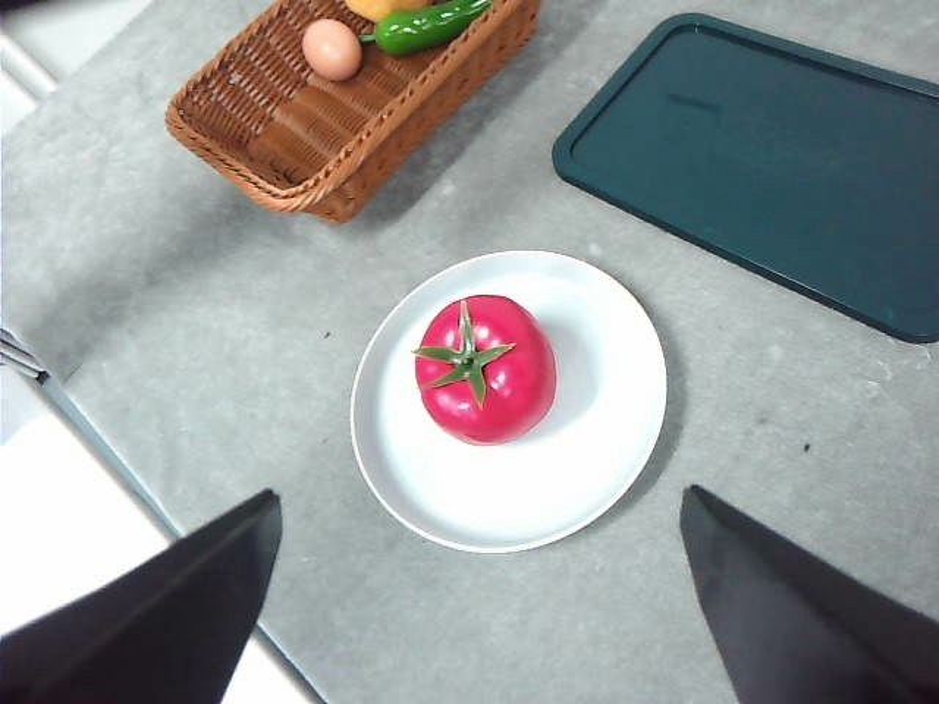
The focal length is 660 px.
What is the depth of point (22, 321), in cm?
54.6
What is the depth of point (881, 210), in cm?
37.8
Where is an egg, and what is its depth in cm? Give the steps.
Location: (332, 47)
Opposite edges: (305, 60), (359, 40)
Size in pixels = √((359 − 305)² + (60 − 40)²) = 58 px
Physical size ≈ 4.6 cm
Distance from the camera = focal length × physical size / size in pixels = 660 × 4.6 / 58 = 52.3 cm
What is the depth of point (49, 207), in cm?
60.7
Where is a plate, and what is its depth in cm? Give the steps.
Location: (603, 440)
Opposite edges: (351, 402), (665, 402)
Size in pixels = 665 − 351 = 314 px
Physical size ≈ 18.4 cm
Distance from the camera = focal length × physical size / size in pixels = 660 × 18.4 / 314 = 38.7 cm
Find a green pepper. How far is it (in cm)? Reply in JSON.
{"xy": [426, 27], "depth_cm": 50.8}
